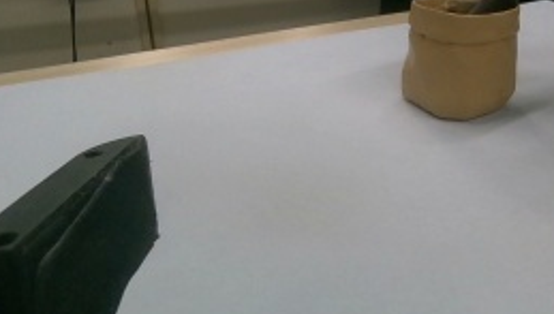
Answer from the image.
Is point x=437, y=43 in front of point x=484, y=197, as seen from the camera?
=> nope
distance point x=484, y=197 and point x=131, y=133
=> 22.4 centimetres
How much further from the lens than point x=550, y=206 is point x=443, y=142?
=> 6.0 centimetres
How far away does point x=131, y=97 sit from the point where this was shot?
=> 36.6 centimetres
Estimate the camera's range to point x=495, y=154.
=> 28.3 centimetres
